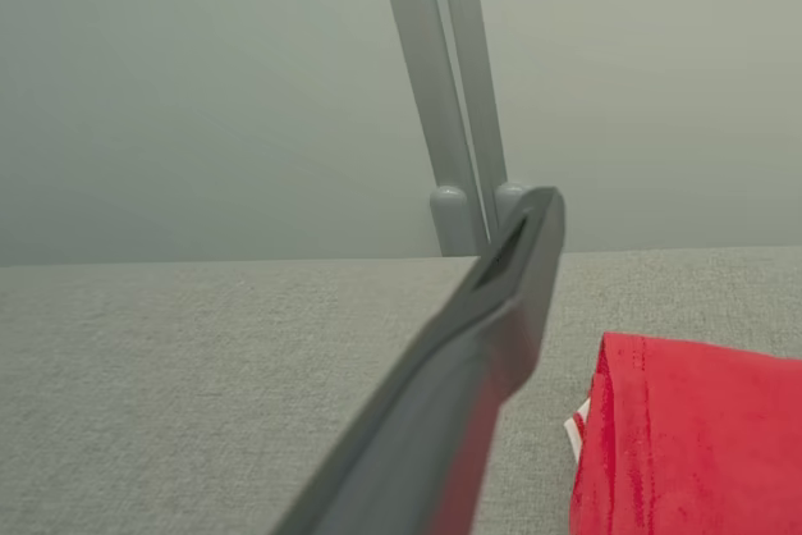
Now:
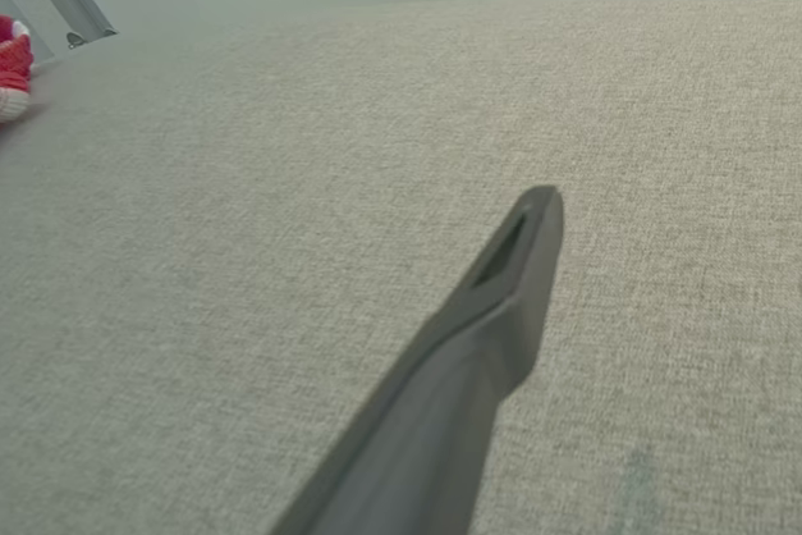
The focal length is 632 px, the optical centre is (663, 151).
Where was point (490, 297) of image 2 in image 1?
on the gripper
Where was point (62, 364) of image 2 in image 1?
out of view
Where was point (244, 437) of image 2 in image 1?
out of view
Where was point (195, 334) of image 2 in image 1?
out of view
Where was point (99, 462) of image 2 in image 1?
out of view
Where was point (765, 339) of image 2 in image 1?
out of view
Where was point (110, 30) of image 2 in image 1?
out of view
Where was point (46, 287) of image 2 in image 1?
out of view
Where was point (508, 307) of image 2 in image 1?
on the gripper
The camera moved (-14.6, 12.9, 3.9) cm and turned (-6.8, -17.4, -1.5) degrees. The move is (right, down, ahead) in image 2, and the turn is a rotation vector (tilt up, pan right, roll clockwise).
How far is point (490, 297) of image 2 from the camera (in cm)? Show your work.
In image 1: it moves with the camera, so can't triangulate
Depth: about 8.3 cm
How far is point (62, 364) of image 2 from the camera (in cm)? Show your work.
In image 1: out of view, so can't triangulate
Depth: about 19.8 cm
